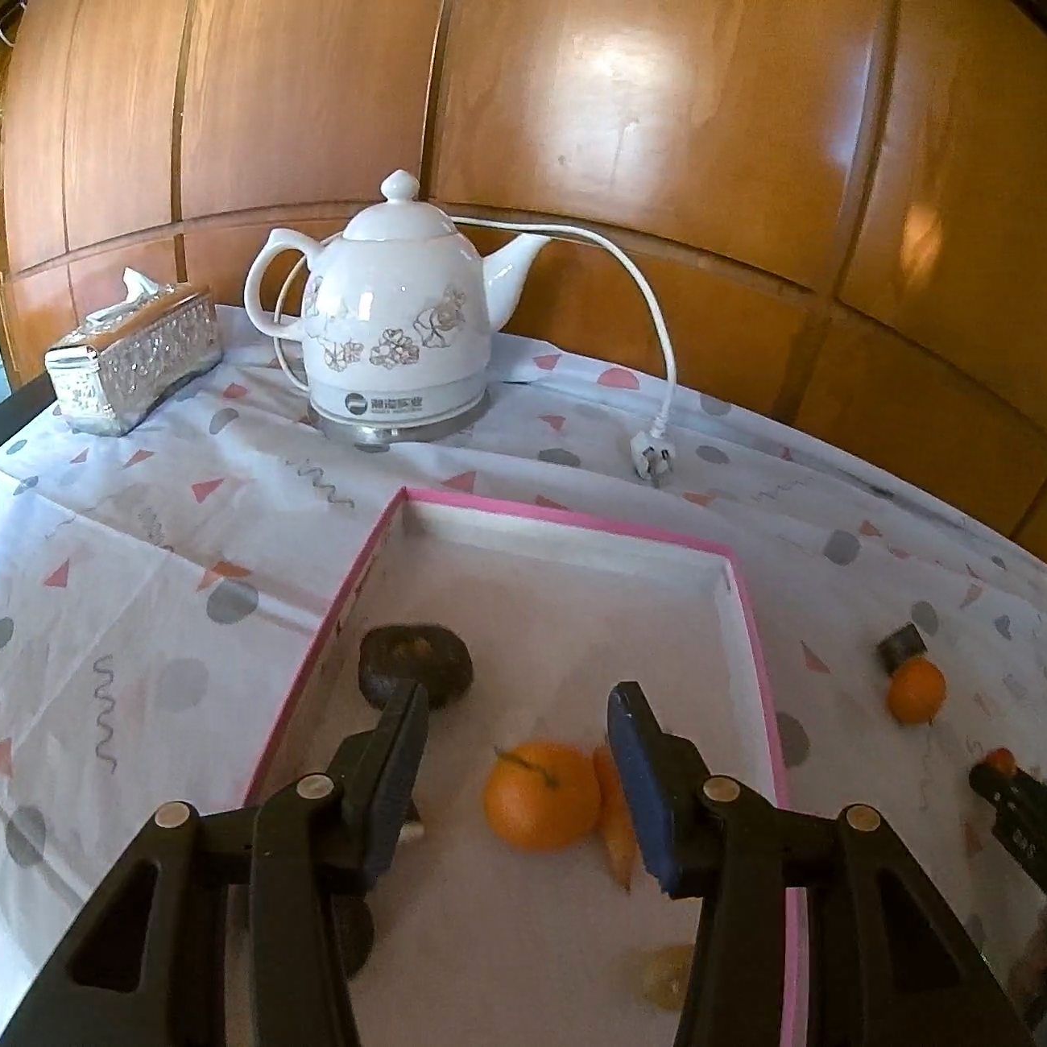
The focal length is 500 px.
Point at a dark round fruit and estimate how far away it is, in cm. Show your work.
Pixel: (415, 661)
Opposite edges: (358, 667), (473, 667)
Size in pixels = 473 - 358 = 115 px
True size ≈ 4.4 cm
Depth = focal length × true size / size in pixels = 500 × 4.4 / 115 = 19.1 cm
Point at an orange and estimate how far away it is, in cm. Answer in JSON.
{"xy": [543, 795], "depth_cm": 14.4}
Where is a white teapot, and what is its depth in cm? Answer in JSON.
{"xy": [399, 321], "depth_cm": 28.8}
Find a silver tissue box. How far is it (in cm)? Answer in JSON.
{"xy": [133, 358], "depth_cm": 32.0}
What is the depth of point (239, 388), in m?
0.393
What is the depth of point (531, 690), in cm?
21.0
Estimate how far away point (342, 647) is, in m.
0.202
